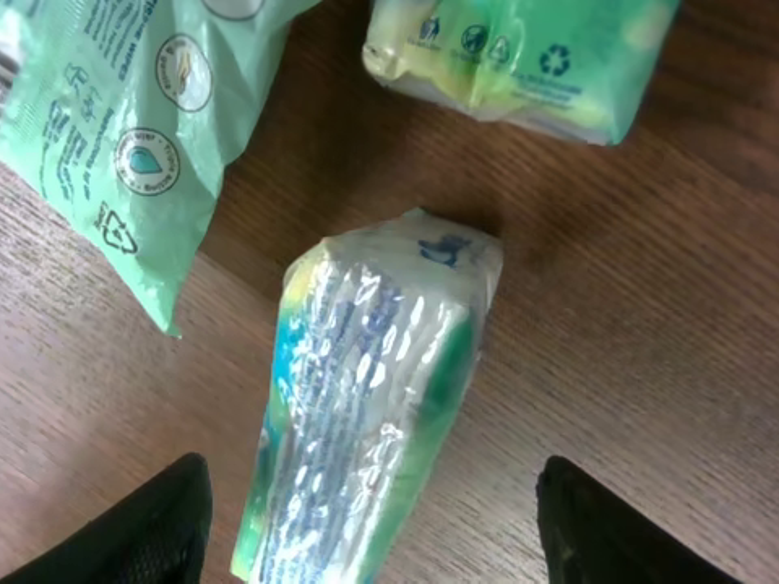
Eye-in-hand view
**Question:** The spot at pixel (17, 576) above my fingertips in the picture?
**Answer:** no

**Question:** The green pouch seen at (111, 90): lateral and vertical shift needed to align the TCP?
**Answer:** 54 mm to the left and 64 mm up

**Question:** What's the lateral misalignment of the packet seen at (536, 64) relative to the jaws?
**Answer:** 28 mm to the right

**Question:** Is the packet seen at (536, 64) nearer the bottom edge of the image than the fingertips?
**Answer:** no

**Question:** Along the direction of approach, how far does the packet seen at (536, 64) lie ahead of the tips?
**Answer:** about 24 mm

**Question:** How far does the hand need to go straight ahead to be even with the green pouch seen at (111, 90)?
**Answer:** about 43 mm

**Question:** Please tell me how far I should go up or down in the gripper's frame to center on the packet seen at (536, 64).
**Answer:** 69 mm up

